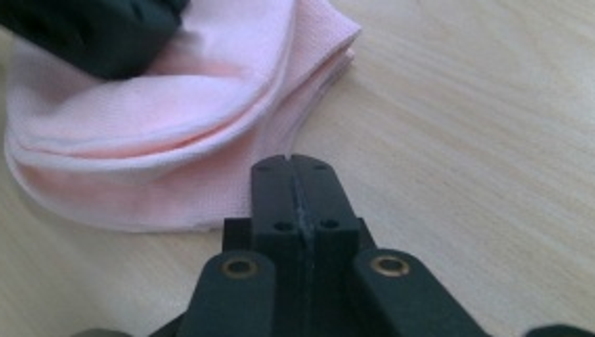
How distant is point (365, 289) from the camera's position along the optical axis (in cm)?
6.5

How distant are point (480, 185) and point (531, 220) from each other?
0.55 inches

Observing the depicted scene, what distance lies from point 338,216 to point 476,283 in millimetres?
51

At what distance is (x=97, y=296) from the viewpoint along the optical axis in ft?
0.34

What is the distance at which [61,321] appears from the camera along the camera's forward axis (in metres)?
0.10

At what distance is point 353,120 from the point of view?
0.13m

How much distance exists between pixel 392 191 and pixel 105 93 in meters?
0.08

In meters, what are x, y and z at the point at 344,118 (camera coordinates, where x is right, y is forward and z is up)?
(0.013, 0.133, 0.014)

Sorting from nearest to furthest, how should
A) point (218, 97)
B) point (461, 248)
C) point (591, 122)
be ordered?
1. point (218, 97)
2. point (461, 248)
3. point (591, 122)

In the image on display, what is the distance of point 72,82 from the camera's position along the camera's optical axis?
0.12 meters

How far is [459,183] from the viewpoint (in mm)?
122

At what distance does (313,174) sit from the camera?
0.09 meters

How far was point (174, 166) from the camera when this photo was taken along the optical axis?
8.6 cm

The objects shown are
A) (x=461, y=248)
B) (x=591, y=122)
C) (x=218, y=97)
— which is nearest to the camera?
(x=218, y=97)

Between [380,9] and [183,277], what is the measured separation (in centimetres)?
10.9

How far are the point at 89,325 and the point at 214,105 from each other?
2.35 inches

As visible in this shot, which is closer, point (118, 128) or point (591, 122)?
point (118, 128)

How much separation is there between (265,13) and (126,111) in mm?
37

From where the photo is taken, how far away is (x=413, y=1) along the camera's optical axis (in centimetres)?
15.9

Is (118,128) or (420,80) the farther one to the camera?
(420,80)

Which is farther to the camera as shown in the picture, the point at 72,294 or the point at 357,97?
the point at 357,97

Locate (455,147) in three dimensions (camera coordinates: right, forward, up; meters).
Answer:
(0.042, 0.128, 0.006)

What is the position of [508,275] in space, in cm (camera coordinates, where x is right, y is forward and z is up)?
(4.8, 11.0, -2.5)
